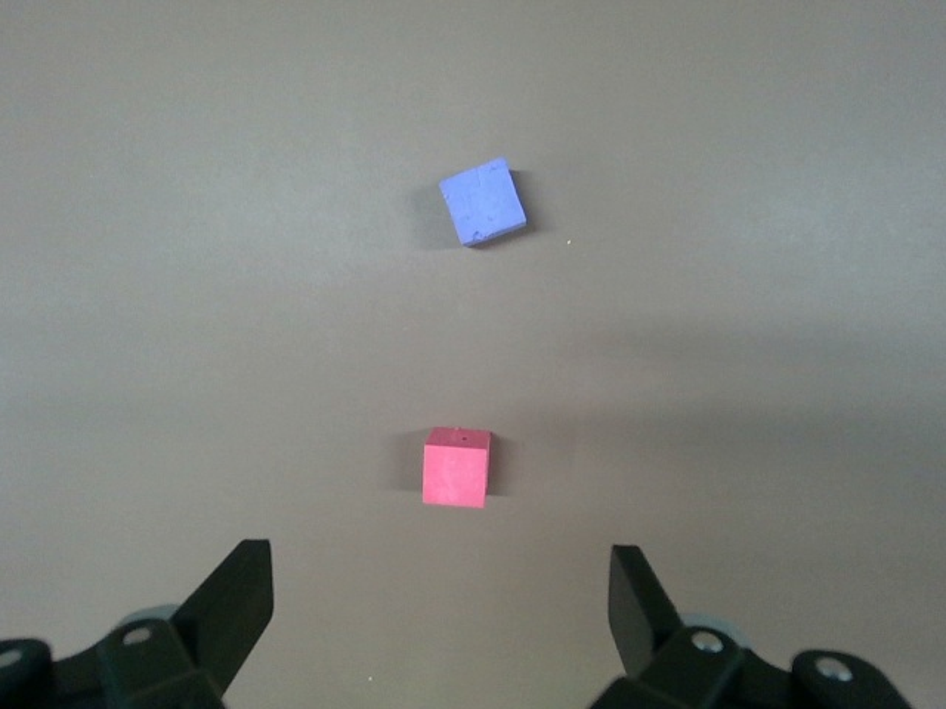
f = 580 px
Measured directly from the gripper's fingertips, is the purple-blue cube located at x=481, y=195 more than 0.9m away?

no

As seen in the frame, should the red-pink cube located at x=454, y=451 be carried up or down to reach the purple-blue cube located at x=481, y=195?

up

